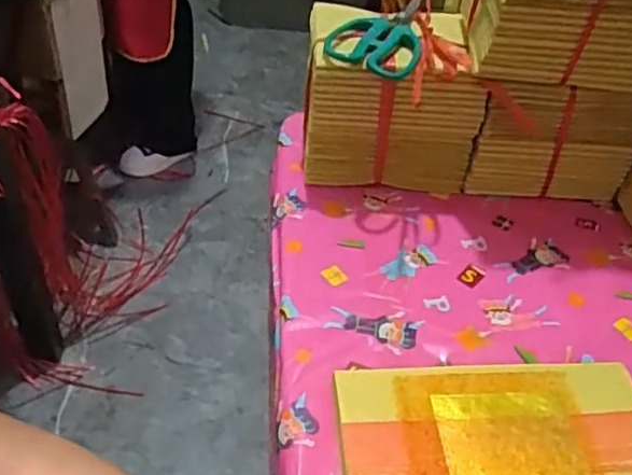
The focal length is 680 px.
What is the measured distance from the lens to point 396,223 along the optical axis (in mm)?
658

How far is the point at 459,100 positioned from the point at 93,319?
3.555 feet

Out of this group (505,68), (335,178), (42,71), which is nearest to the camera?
(505,68)

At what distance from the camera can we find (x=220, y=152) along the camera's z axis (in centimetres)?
198.2

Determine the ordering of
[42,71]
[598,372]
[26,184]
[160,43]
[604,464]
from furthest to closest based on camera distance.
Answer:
1. [160,43]
2. [42,71]
3. [26,184]
4. [598,372]
5. [604,464]

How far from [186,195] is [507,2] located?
1380 mm

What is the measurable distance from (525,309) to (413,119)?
203mm

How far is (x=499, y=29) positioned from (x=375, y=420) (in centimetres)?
33.6

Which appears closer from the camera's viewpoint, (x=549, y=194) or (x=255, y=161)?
(x=549, y=194)

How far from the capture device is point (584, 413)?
0.50 metres

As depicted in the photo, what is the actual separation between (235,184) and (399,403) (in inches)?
57.97

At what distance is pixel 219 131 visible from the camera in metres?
2.04

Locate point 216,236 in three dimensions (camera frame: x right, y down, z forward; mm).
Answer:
(-248, -1, 1722)

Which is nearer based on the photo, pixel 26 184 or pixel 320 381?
pixel 320 381

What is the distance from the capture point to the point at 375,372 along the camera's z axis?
1.667ft

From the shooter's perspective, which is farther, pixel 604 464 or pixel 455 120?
pixel 455 120

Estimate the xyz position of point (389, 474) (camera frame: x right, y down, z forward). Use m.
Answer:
(0.049, 0.159, 0.447)

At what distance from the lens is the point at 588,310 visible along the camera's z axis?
1.938 ft

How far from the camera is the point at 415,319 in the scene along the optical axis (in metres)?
0.57

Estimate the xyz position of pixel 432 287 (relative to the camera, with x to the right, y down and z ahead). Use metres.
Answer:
(0.104, 0.045, 0.602)

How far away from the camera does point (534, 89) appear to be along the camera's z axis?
61.3 cm

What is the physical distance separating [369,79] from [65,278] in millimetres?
995

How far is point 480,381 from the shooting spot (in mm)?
508
